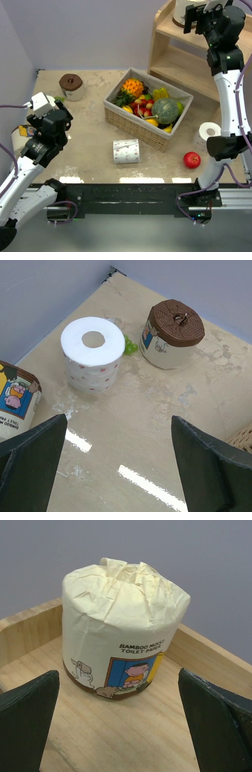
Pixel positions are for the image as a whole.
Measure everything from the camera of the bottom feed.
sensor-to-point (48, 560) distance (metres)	0.373
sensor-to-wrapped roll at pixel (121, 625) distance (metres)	0.160
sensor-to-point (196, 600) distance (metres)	0.401
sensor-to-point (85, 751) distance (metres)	0.188
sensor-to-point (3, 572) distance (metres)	0.392
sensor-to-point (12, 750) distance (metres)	0.084
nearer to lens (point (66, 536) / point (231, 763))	point (231, 763)
